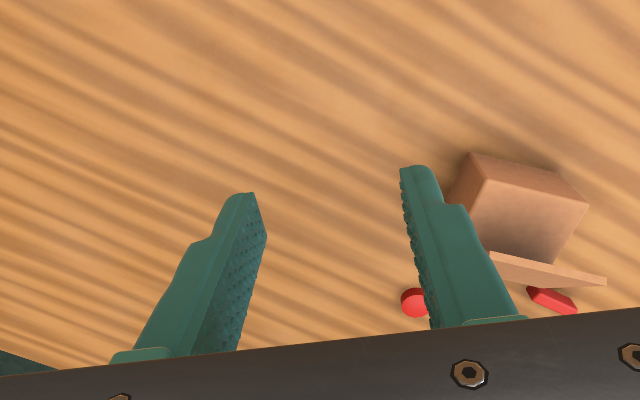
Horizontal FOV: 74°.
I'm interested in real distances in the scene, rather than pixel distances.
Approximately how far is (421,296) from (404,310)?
0.057 ft

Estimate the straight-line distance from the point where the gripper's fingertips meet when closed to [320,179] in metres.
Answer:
0.12

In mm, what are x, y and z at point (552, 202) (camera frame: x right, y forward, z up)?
(124, 229, -1)

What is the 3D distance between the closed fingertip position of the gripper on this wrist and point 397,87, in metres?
0.12

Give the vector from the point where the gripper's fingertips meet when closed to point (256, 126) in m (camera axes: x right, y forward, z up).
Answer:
(-0.042, 0.105, 0.046)

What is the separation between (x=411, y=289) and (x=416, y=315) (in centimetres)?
2.0

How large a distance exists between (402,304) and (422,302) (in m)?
0.01

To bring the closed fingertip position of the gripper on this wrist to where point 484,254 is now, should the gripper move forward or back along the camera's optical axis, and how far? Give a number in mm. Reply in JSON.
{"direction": "back", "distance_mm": 57}

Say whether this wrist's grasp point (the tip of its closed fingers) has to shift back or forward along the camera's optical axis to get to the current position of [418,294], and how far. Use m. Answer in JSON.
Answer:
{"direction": "forward", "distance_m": 0.153}

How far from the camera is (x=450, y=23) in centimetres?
22.5

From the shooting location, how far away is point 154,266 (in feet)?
1.03

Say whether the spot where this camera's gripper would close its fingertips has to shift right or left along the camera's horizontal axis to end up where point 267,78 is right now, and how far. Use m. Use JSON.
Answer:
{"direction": "left", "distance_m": 0.034}

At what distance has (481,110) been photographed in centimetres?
24.7

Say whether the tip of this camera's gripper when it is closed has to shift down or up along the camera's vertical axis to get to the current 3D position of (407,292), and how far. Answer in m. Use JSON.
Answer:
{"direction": "down", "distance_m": 0.066}

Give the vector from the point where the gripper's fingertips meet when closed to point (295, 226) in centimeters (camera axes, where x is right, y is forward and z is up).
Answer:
(-2.0, 13.9, -1.7)

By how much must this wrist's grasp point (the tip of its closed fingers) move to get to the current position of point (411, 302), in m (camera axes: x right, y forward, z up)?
(0.062, 0.154, -0.072)

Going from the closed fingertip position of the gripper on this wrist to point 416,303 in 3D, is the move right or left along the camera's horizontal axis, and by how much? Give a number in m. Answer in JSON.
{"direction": "right", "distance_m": 0.066}

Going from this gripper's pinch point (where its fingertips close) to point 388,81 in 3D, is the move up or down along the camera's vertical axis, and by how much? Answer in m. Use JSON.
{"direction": "up", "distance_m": 0.068}

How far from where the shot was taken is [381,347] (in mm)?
62

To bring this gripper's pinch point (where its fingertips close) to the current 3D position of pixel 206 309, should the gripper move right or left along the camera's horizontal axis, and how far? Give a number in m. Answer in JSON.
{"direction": "left", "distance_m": 0.030}
